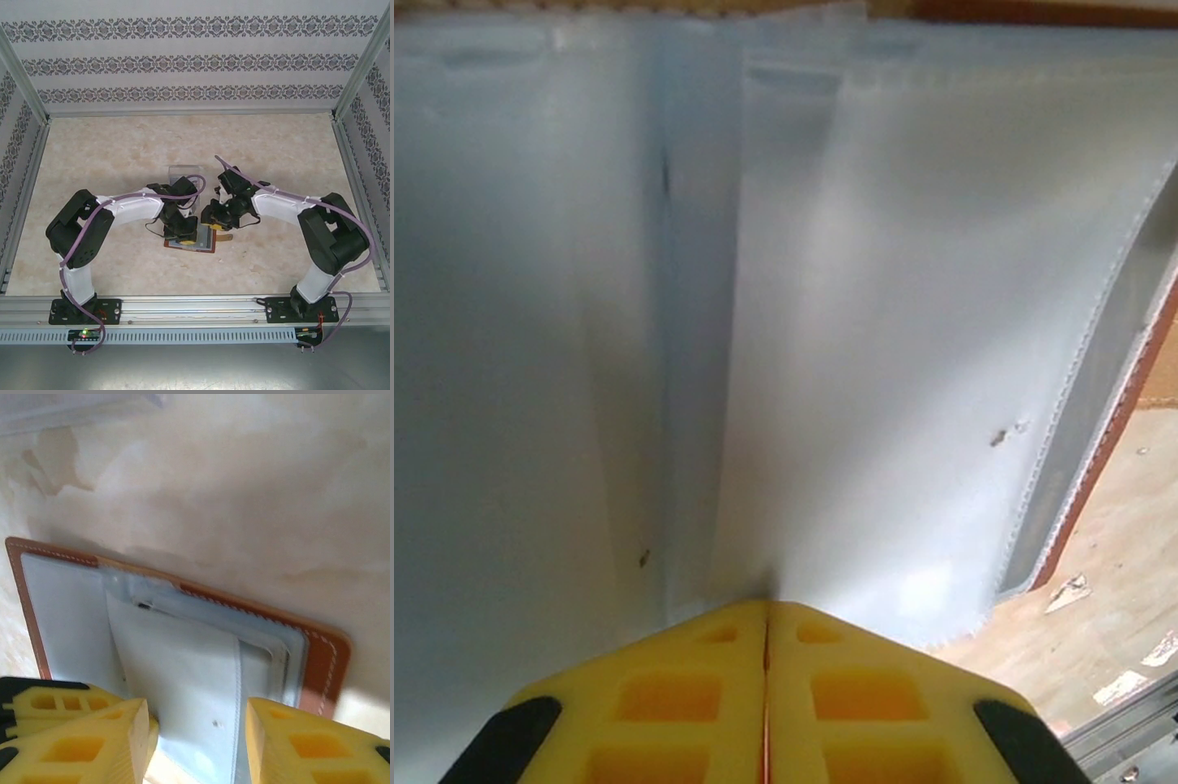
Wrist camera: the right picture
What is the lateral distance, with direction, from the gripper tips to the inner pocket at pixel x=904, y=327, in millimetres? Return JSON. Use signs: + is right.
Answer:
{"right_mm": 16}
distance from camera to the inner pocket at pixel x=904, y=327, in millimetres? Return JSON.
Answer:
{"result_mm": 75}
